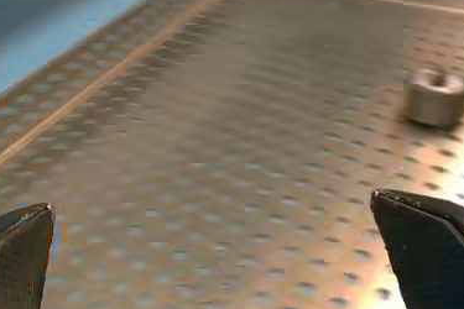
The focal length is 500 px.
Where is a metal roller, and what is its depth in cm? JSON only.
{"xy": [436, 94], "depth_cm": 30.2}
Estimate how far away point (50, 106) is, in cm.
35.5
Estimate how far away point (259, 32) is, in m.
0.428
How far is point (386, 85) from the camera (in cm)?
35.1
